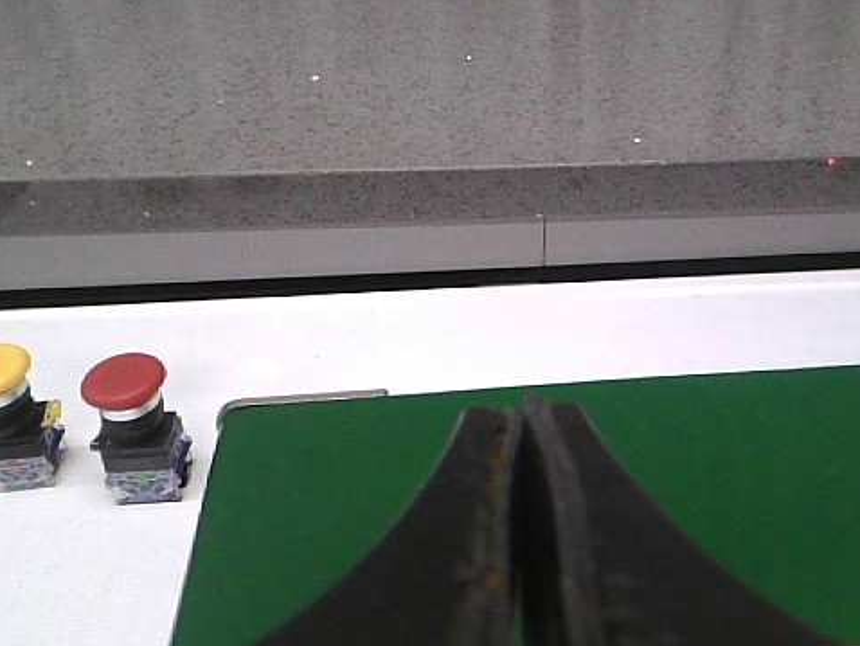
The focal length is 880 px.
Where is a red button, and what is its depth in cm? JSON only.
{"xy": [121, 382], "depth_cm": 42.6}
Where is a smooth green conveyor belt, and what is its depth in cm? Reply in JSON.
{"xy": [832, 484], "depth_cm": 38.3}
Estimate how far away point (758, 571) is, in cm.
34.6
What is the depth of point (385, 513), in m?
0.369
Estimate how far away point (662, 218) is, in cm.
60.8
